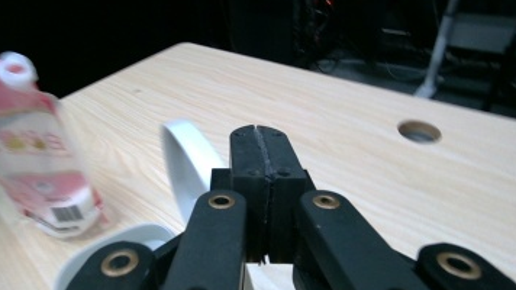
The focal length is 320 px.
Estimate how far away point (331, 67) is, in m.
1.87
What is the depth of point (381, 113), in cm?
44.2
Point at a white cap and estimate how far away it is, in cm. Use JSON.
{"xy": [15, 68], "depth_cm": 20.8}
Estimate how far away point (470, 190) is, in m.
0.32
